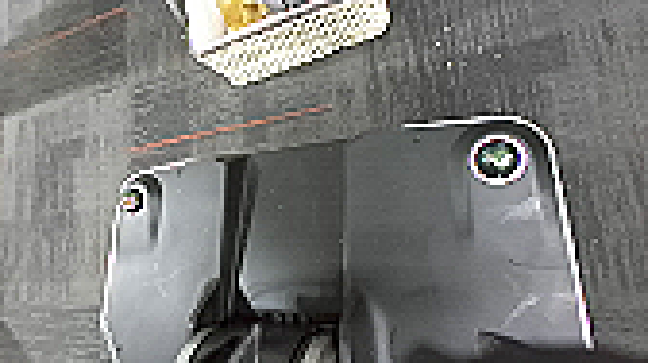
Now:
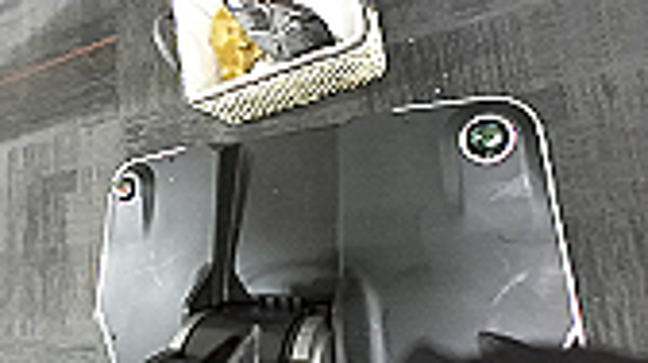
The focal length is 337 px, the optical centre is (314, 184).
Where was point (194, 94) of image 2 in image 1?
[203, 44]
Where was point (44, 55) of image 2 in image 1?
[55, 28]
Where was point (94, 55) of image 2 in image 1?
[104, 25]
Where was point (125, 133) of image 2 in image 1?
[133, 98]
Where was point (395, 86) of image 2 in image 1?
[398, 41]
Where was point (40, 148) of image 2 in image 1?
[49, 117]
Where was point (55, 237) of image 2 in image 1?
[63, 203]
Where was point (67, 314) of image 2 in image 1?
[74, 277]
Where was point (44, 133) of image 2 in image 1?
[54, 102]
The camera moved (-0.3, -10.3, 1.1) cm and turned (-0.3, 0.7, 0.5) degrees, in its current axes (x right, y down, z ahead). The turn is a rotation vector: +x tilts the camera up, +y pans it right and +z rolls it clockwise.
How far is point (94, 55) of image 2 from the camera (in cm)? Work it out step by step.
Same point in image 1: (104, 25)
Lens distortion: small
Corrected for the turn = (104, 25) rotated by (0.3, -0.7, -0.5) degrees = (96, 23)
Disparity in y = 23 - 55 = -32 px
Pixels from centre = 23 - 184 = -161 px
Depth = (focal length * move down - pixels from centre * move ahead) / disparity = (337 * (-10.3) - (-161) * 1.1) / (-32) = (-3471.1 - (-177.1)) / (-32) = -3294 / (-32) = 102.9 cm
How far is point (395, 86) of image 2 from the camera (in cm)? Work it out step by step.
Same point in image 1: (398, 41)
Lens distortion: small
Corrected for the turn = (398, 41) rotated by (0.3, -0.7, -0.5) degrees = (393, 39)
Disparity in y = 39 - 86 = -47 px
Pixels from centre = 39 - 184 = -145 px
Depth = (focal length * move down - pixels from centre * move ahead) / disparity = (337 * (-10.3) - (-145) * 1.1) / (-47) = (-3471.1 - (-159.5)) / (-47) = -3311.6 / (-47) = 70.5 cm
